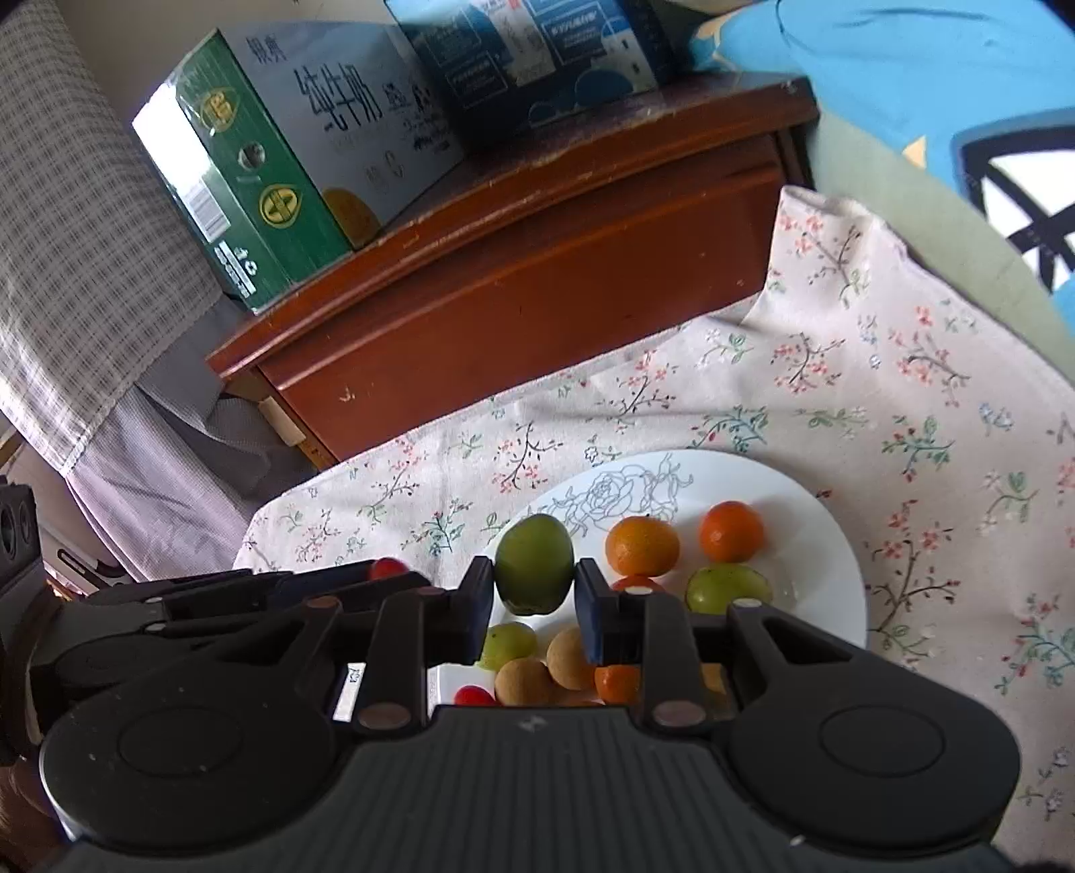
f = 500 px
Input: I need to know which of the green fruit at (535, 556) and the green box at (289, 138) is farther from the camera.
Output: the green box
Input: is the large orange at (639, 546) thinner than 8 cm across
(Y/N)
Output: Y
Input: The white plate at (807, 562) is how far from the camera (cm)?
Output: 19 cm from the camera.
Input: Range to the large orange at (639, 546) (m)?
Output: Looks like 0.22 m.
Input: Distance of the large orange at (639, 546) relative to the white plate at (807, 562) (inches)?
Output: About 3 in, straight-line.
